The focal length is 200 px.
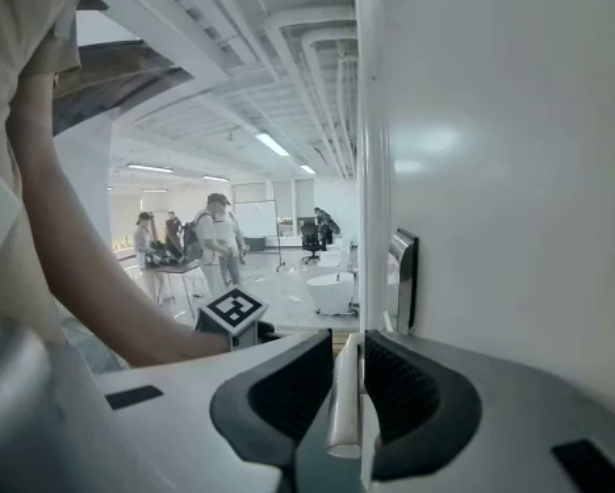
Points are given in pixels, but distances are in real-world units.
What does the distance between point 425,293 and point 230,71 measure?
6.873 ft

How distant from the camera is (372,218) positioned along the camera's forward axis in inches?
12.71

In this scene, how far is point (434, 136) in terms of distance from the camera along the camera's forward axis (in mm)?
104

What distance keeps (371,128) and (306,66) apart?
1.43m

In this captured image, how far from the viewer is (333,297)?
8.819 feet

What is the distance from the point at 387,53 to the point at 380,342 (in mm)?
308

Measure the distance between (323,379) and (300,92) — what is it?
2016mm

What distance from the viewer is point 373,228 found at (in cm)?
32.0

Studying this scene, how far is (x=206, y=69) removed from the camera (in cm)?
123.2

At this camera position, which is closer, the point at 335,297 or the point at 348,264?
the point at 335,297

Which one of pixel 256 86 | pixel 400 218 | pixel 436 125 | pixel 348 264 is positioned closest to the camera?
pixel 436 125

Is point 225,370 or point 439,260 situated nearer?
point 225,370

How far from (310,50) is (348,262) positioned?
3310 millimetres

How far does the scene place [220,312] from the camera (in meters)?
0.23

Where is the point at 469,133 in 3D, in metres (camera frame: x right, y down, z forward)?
(0.067, -0.048, 0.058)

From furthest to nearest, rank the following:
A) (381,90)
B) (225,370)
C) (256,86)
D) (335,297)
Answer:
(335,297) > (256,86) > (381,90) > (225,370)

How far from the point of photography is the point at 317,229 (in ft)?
16.00

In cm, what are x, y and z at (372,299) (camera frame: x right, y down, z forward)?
(11.8, 10.0, 35.1)

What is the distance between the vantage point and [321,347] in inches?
3.90

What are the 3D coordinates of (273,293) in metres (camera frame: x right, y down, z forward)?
(-0.617, 0.858, 3.640)

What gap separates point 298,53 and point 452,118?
1631 mm

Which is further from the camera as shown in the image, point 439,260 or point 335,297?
point 335,297

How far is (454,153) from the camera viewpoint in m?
0.09
